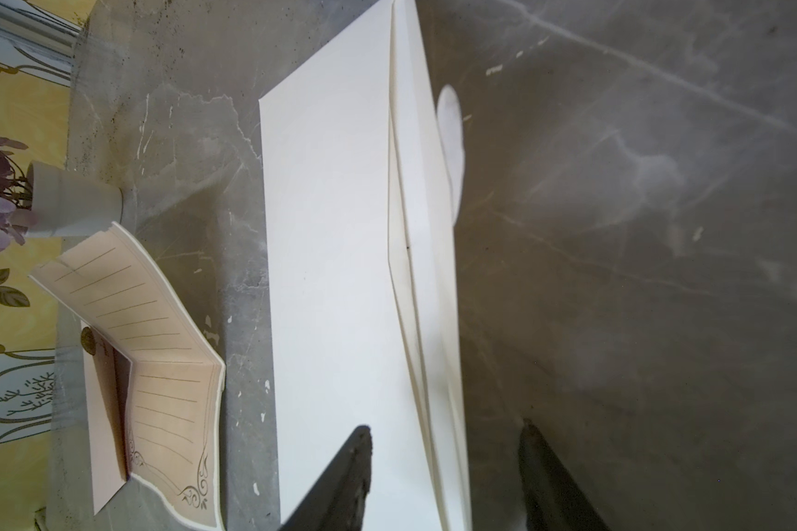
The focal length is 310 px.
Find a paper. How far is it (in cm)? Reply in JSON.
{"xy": [107, 280], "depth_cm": 21.3}
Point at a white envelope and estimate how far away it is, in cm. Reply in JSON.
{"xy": [359, 228], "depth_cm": 14.4}
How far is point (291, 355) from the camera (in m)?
0.17
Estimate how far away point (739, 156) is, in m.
0.08
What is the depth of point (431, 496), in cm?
11.7
